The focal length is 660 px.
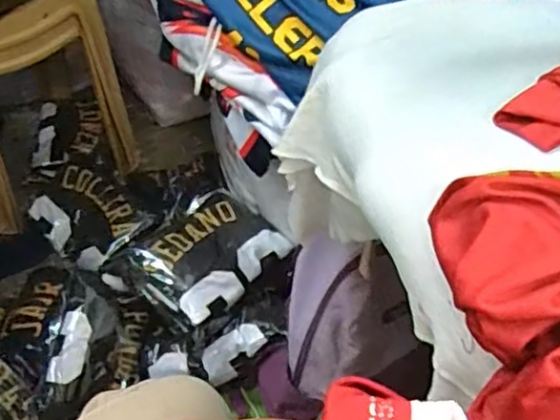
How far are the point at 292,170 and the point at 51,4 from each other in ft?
1.80

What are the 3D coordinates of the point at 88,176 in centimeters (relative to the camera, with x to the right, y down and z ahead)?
(-36.8, -6.4, 123.5)

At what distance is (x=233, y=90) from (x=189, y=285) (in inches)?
11.78

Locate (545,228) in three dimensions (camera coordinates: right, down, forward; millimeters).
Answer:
(115, 9, 307)

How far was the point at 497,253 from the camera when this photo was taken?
30.6 cm

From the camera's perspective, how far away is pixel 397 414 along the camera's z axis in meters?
0.21

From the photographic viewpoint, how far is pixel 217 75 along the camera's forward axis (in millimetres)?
936

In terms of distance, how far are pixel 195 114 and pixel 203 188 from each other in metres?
0.25

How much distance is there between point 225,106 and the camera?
37.89 inches

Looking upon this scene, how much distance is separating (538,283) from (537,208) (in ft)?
0.16

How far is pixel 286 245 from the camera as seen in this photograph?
1.09 meters

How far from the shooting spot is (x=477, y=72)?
0.47 metres

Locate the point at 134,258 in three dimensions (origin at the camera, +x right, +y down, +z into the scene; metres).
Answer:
(-0.229, 0.076, 1.008)

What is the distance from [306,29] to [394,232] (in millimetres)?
500

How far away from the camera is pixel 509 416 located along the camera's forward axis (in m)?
0.30

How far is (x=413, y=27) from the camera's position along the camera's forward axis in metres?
0.57

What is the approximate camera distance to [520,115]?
402mm
